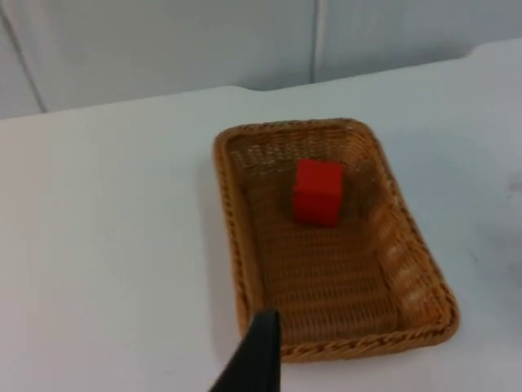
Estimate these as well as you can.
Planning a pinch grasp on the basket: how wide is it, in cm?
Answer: 18.3 cm
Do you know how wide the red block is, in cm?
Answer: 4.9 cm
